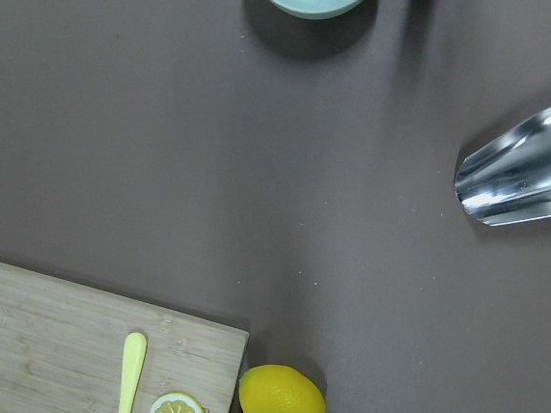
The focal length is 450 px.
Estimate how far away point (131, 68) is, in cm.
46.4
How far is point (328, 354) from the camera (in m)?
0.456
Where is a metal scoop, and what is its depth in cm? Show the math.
Position in the image: (542, 171)
Edges: (525, 121), (543, 217)
Size in the image = √((543 - 525)² + (217 - 121)²) = 98 px
Physical size ≈ 8.9 cm
Distance from the camera = focal length · physical size / size in the image = 450 · 8.9 / 98 = 40.9 cm
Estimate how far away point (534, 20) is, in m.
0.427
